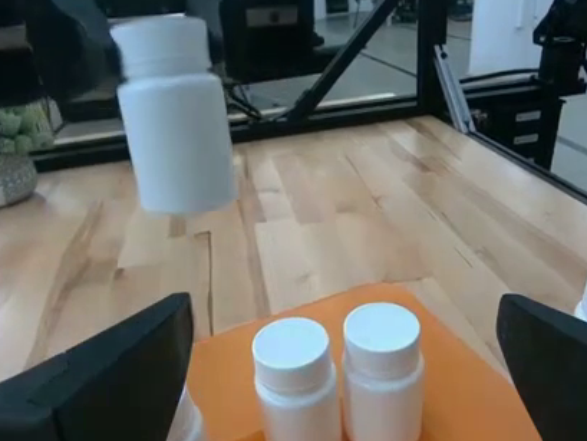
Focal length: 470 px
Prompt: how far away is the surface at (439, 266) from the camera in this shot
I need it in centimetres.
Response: 38.6 centimetres or so.

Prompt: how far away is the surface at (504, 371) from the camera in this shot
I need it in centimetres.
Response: 27.8 centimetres, roughly.

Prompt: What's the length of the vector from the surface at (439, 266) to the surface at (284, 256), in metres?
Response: Just about 0.136 metres.

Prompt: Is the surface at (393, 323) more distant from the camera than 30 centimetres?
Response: no

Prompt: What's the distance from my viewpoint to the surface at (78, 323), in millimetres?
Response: The depth is 365 millimetres.

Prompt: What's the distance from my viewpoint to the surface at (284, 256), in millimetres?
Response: That's 425 millimetres.

